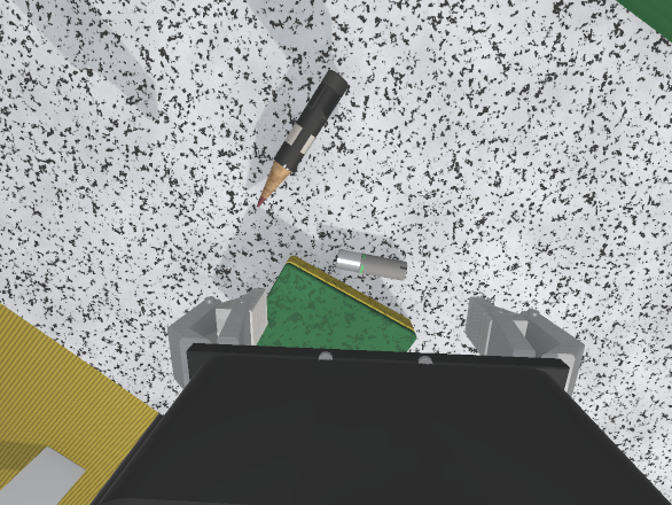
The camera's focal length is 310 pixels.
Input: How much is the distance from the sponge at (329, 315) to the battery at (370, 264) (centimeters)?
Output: 4.5 cm
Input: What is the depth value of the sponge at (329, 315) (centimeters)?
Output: 21.6 cm
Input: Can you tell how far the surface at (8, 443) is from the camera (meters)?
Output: 1.436 m
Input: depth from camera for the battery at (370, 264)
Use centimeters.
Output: 21.7 cm
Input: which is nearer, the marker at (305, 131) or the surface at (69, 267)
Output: the marker at (305, 131)
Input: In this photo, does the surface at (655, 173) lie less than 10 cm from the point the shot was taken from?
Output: no
